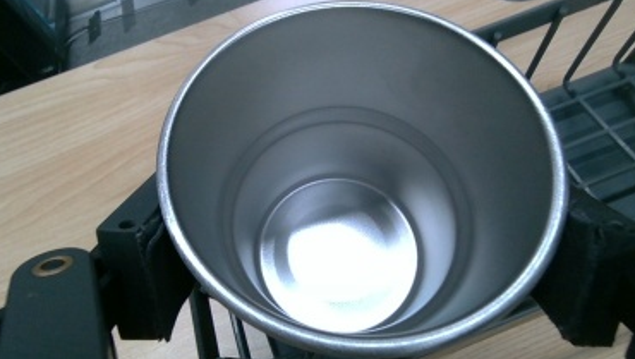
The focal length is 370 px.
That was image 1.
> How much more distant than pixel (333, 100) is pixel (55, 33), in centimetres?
112.8
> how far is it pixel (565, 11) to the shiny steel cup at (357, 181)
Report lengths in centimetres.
10.3
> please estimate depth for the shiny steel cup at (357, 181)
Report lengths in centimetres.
12.8
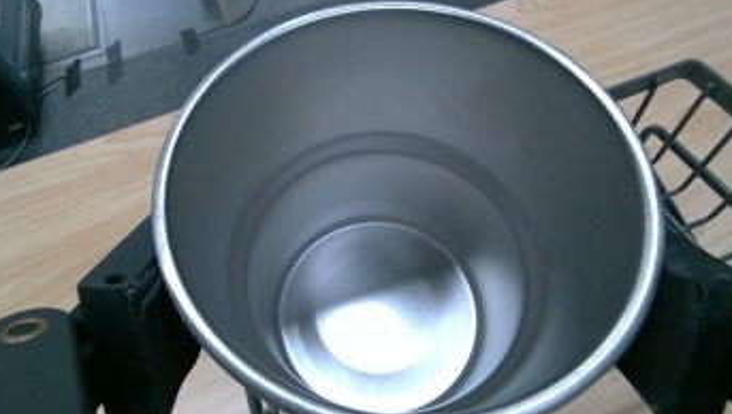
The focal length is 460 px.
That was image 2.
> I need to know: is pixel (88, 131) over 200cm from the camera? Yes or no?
no
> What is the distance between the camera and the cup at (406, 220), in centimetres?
12.6
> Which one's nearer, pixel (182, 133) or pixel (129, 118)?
pixel (182, 133)
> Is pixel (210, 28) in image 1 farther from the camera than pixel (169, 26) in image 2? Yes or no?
no
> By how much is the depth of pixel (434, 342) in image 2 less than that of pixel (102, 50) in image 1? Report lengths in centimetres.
115.9
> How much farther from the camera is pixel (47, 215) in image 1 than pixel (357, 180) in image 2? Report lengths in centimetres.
13.3
